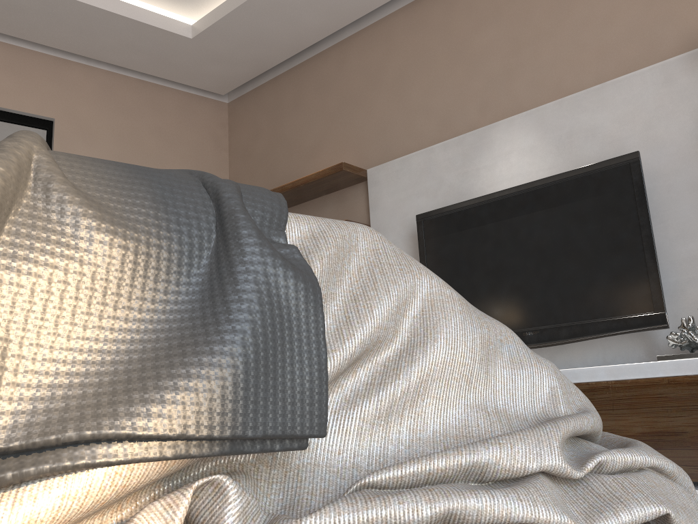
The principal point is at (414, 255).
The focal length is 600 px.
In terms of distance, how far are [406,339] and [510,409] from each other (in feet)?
0.42

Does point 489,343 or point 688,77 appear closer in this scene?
point 489,343

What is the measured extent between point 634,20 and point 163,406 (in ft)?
8.93

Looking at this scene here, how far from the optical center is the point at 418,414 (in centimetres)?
56

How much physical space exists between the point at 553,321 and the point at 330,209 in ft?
5.47

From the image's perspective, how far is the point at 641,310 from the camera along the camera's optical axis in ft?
7.41

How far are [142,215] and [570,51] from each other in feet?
8.70

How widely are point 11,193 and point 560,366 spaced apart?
241 cm

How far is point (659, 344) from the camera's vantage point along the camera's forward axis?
7.67ft

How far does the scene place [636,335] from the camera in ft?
7.85

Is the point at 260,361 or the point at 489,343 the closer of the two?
the point at 260,361

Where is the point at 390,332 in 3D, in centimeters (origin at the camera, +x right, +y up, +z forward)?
(-2, -7, 58)

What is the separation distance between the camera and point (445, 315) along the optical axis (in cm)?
62

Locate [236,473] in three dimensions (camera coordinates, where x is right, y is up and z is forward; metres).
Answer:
(-0.14, -0.17, 0.47)

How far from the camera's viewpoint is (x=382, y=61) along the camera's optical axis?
11.5 ft

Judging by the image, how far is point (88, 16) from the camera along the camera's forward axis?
3.31 meters

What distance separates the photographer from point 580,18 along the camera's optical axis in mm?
2759

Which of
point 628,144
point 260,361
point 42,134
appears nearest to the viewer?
point 260,361

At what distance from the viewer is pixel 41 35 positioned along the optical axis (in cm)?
344

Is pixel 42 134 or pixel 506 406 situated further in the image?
pixel 42 134

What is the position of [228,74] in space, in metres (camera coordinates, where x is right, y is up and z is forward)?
(-1.25, 1.22, 4.01)

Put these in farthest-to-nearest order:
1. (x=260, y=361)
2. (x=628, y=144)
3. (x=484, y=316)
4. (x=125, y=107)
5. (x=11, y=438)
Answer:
(x=125, y=107) → (x=628, y=144) → (x=484, y=316) → (x=260, y=361) → (x=11, y=438)

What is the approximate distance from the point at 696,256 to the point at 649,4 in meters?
1.12
